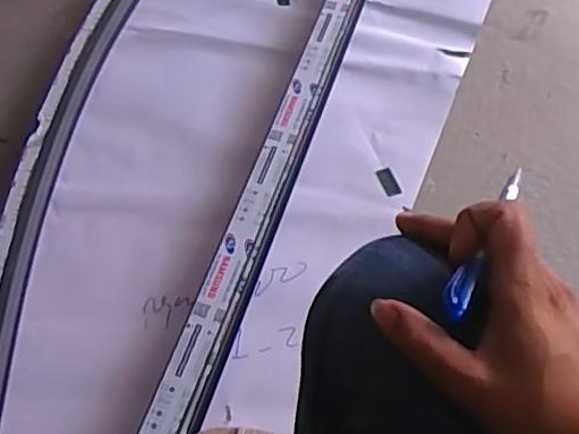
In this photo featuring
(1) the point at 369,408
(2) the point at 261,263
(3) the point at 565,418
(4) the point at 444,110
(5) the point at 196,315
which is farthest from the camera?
(4) the point at 444,110

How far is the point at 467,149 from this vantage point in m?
1.06

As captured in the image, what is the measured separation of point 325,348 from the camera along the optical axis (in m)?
0.40

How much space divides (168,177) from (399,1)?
56.6 centimetres

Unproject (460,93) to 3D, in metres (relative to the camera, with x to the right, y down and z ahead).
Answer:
(0.293, -0.214, 1.110)

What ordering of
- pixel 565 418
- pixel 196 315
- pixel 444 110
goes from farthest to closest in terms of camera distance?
pixel 444 110, pixel 196 315, pixel 565 418

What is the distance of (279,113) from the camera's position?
1043mm

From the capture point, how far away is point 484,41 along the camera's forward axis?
1176mm

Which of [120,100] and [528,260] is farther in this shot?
[120,100]

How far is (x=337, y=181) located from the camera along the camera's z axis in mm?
1044

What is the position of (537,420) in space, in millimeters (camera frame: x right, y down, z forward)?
(116, 95, 312)

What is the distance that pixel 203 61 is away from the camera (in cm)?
116.7

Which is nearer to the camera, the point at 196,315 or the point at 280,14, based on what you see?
the point at 196,315

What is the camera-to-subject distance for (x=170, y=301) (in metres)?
0.95

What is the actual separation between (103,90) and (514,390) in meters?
0.99

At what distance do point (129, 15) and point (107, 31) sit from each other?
0.07 metres

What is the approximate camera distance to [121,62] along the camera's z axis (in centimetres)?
116.4

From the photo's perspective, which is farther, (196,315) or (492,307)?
(196,315)

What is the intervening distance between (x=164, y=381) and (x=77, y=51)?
641mm

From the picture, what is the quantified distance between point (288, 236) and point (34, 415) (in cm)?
44.2

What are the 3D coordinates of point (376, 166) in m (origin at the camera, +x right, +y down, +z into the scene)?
(0.141, -0.084, 1.051)

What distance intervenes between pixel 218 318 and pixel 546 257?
493mm

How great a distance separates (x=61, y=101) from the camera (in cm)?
108.7
